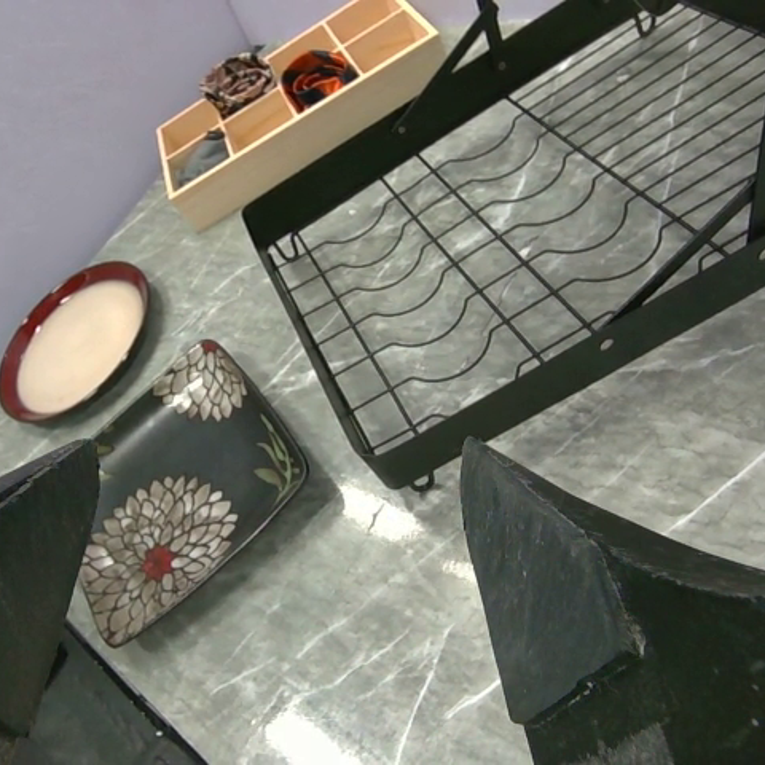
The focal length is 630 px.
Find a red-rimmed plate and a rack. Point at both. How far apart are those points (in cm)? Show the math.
Red-rimmed plate: pixel (105, 271), depth ≈ 70.4 cm
Rack: pixel (580, 192), depth ≈ 47.5 cm
Difference in the image plane ≈ 43.3 cm
Depth difference = 70.4 − 47.5 = 22.9 cm
Straight-line distance = √(difference in the image plane² + depth difference²) = √(43.3² + 22.9²) = 49.0 cm
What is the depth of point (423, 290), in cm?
48.7
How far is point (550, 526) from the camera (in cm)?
9.3
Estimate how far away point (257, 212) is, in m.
0.545
